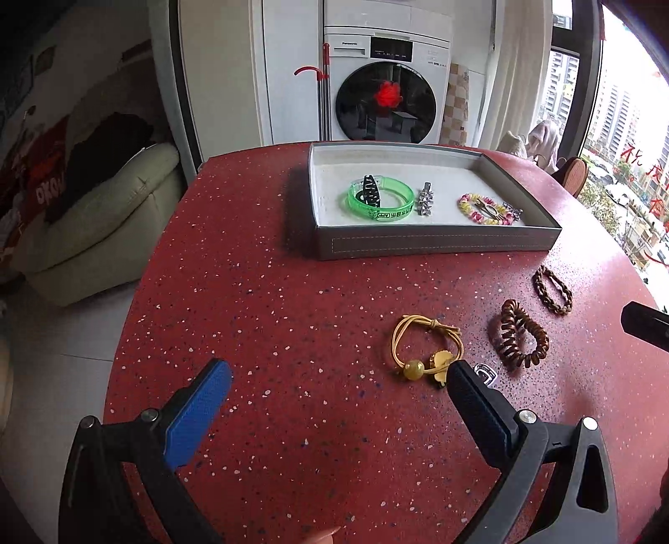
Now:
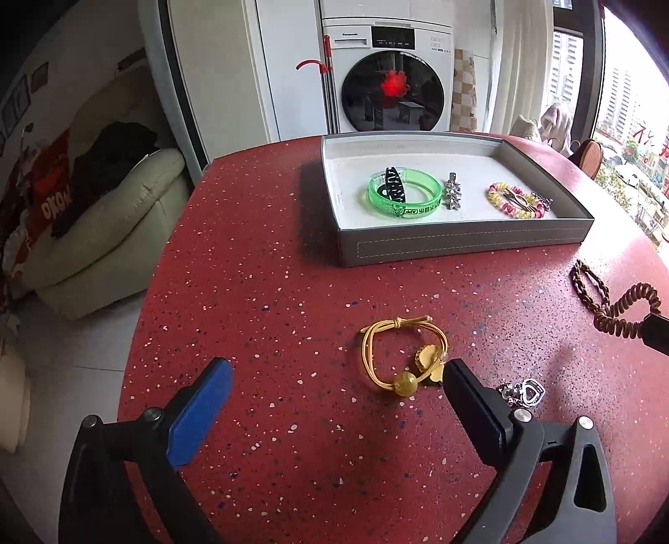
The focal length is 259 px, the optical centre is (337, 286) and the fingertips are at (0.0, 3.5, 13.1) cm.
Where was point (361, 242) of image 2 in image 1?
[335, 239]
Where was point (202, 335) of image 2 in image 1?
[192, 314]
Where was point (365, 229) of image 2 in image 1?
[339, 227]
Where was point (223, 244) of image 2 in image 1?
[214, 236]
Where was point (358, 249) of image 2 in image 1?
[333, 244]
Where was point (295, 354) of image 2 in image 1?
[273, 331]
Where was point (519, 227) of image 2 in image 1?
[483, 232]
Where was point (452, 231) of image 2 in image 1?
[417, 233]
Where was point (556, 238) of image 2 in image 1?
[521, 244]
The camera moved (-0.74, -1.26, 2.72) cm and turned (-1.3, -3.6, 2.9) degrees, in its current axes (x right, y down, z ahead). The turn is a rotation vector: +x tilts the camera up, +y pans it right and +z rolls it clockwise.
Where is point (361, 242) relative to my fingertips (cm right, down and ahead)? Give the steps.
In image 1: (335, 239)
Lens distortion: small
With the camera's turn undone = (335, 239) rotated by (1.3, 3.6, -2.9) degrees = (349, 233)
Disparity in x = 349 − 361 = -12 px
Pixels from centre = 349 − 337 = 12 px
Depth = (focal length × move right − pixels from centre × move ahead) ÷ disparity = (259 × (-0.74) − 12 × 2.72) ÷ (-12) = (-191.66 − 32.64) ÷ (-12) = -224.3 ÷ (-12) = 18.7 cm
Right of the camera = (x − centre x) × depth ÷ focal length = (361 − 337) × 18.7 ÷ 259 = 1.7 cm
Down from the camera = (y − centre y) × depth ÷ focal length = (242 − 286) × 18.7 ÷ 259 = -3.2 cm
From the fingertips = (right, down, depth) − fingertips = (1.7, -3.2, 18.7) − (0.0, 3.5, 13.1) = (1.7, -6.7, 5.6) cm
Is that point where the fingertips would close? no
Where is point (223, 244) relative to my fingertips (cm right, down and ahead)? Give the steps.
In image 1: (214, 236)
Lens distortion: small
With the camera's turn undone = (214, 236) rotated by (1.3, 3.6, -2.9) degrees = (230, 237)
Disparity in x = 230 − 223 = 7 px, too small to triangulate
Depth by eye ≈ 23.6 cm
Right of the camera ≈ -11.3 cm
Down from the camera ≈ -4.1 cm
From the fingertips = (right, down, depth) − fingertips = (-11.3, -4.1, 23.6) − (0.0, 3.5, 13.1) = (-11.3, -7.6, 10.5) cm
Is that point where the fingertips would close? no
